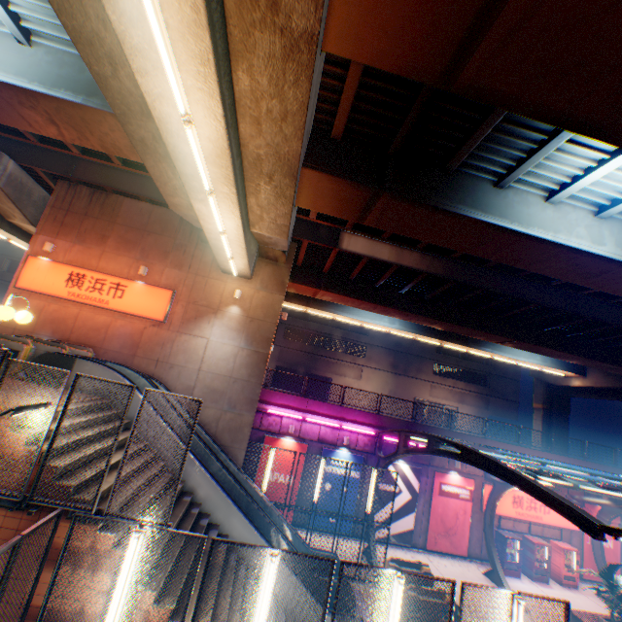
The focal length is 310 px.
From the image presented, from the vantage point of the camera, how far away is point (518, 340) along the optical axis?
2120 cm

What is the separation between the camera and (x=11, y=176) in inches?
602

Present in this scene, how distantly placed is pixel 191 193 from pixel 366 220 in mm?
5657

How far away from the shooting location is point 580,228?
9820 mm

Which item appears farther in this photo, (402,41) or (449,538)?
(449,538)

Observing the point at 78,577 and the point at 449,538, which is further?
the point at 449,538

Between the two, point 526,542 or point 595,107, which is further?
point 526,542

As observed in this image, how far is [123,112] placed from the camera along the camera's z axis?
7.08 meters

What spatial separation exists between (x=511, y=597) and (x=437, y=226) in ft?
31.2

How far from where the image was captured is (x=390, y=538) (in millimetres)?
18219

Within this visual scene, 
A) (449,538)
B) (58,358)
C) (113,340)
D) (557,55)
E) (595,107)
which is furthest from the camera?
(449,538)

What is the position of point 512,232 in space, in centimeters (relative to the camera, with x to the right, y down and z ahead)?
(625, -242, 963)

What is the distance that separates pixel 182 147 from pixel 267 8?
11.0 ft

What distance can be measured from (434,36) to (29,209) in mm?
20781

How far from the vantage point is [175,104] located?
5699 mm

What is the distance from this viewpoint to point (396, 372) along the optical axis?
41625mm

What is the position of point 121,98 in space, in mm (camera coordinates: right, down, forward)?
(-4067, -4569, 6691)

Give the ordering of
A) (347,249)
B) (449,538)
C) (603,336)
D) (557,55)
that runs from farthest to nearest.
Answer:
(603,336), (449,538), (347,249), (557,55)

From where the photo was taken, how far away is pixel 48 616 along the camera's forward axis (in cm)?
561

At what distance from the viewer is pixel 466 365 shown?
43.2 meters

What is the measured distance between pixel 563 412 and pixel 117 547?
1532 inches

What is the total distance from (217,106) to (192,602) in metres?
9.69

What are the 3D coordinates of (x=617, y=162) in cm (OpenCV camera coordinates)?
(779, -377, 790)
